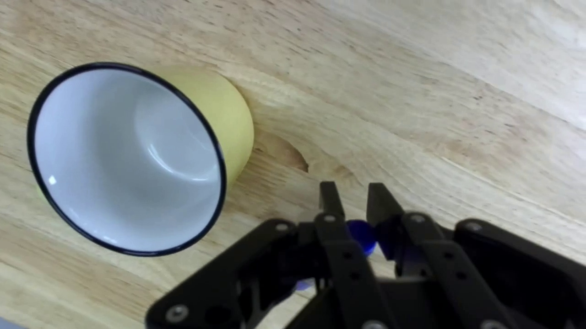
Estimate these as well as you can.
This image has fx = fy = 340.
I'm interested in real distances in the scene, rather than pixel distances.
(1) The point at (2,197) and the point at (558,238): distance?
Solution: 42.8 centimetres
(2) The point at (245,85) vs the point at (422,261): is the first one farther from the camera? (yes/no)
Solution: yes
(3) Is the point at (558,238) more distant from the camera than 10 centimetres? (yes/no)
Solution: yes
(4) what is distance of the point at (337,106) to the camera
Solution: 22.0 centimetres
(5) Estimate the distance that separates the point at (422,261) and the point at (11,298).
Solution: 39.0 centimetres
(6) From the camera, how far is the point at (11,298)?
Solution: 32.0 centimetres
